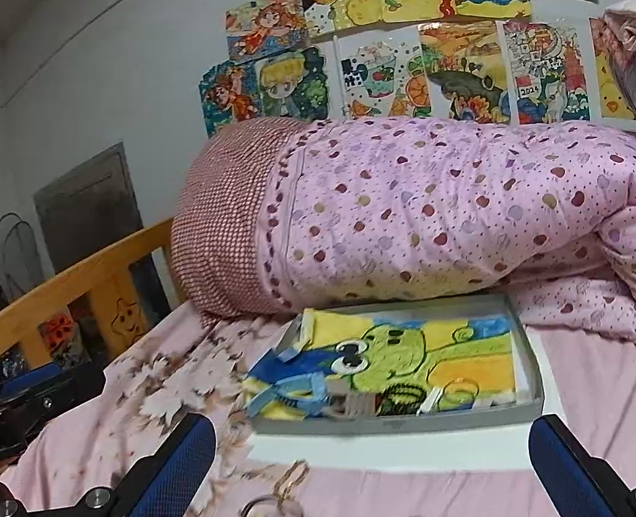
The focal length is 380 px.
How far does the camera sit from pixel (147, 128)?
Answer:
~144.9 cm
What is the distance between the camera and pixel (572, 163)?
Answer:
~40.0 cm
What's the range from the camera to pixel (106, 458)?
Answer:
~39.7 cm
Work out how far pixel (175, 121) is from pixel (106, 458).
Answer:
~132.9 cm
What's the camera depth reading for pixel (499, 476)?
Answer:
~28.1 cm
Which has more distance from the camera: pixel (175, 121) or pixel (389, 12)?
Answer:
Pixel (175, 121)
